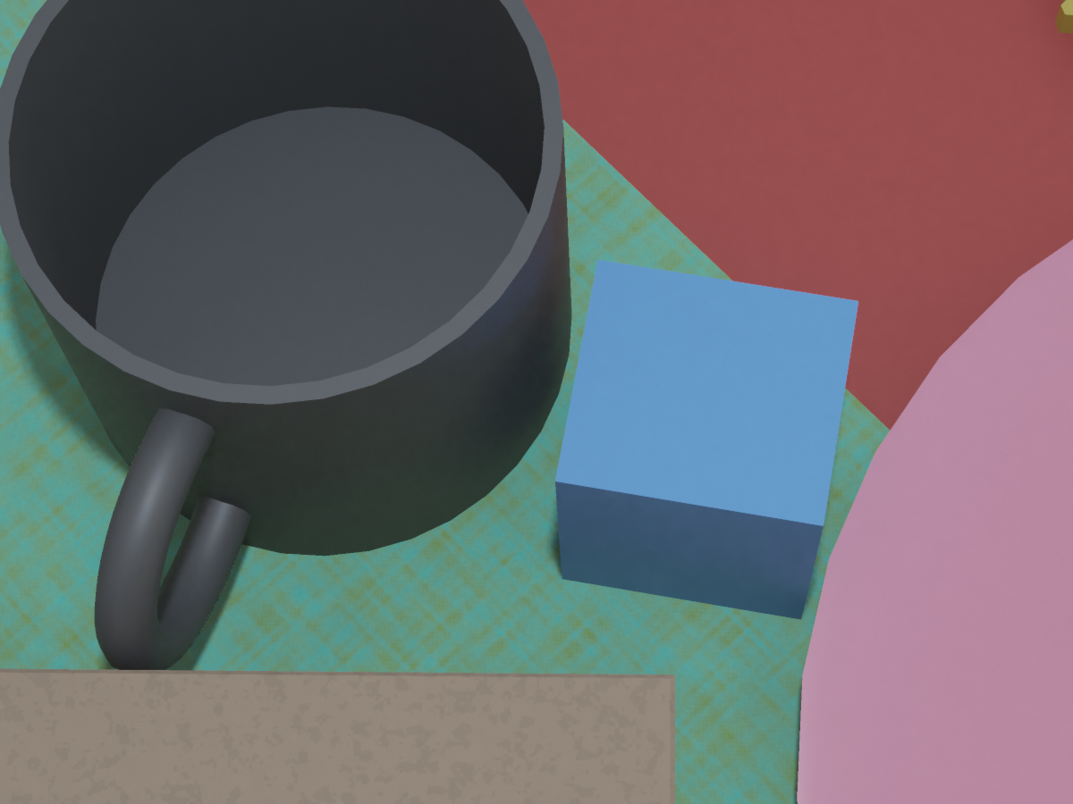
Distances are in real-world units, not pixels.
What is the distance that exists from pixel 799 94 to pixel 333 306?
0.325ft

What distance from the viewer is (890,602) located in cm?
45.9

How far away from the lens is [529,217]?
416mm

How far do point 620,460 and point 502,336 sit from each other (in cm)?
2.7

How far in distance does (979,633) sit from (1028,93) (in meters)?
0.113

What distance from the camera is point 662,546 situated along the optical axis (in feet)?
1.469

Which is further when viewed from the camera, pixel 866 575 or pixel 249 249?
pixel 249 249

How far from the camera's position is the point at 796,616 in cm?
47.2

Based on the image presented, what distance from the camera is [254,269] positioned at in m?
0.496

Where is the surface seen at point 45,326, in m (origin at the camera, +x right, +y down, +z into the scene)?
(-0.092, -0.014, 0.497)

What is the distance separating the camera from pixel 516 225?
0.497m

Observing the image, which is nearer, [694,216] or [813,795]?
[813,795]

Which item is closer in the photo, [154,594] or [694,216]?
[154,594]

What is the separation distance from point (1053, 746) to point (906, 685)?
28 mm

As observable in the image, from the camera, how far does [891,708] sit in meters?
0.453

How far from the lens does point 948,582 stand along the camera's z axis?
1.515 feet

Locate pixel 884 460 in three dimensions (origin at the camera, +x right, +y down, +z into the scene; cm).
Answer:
(6.1, 1.0, 46.6)
